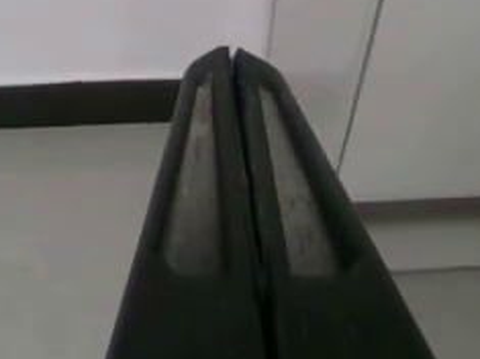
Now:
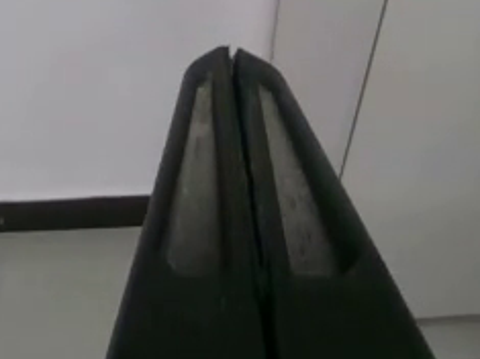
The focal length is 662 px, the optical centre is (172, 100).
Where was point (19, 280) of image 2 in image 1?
out of view
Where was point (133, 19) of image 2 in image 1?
out of view
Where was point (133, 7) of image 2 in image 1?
out of view
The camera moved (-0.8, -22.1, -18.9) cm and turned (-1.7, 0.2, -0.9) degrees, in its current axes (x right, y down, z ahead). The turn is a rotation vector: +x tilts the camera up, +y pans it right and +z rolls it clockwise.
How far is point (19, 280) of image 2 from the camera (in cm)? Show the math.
In image 1: out of view, so can't triangulate
Estimated depth ~ 109.9 cm
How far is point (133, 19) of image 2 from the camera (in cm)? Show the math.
In image 1: out of view, so can't triangulate
Estimated depth ~ 91.5 cm
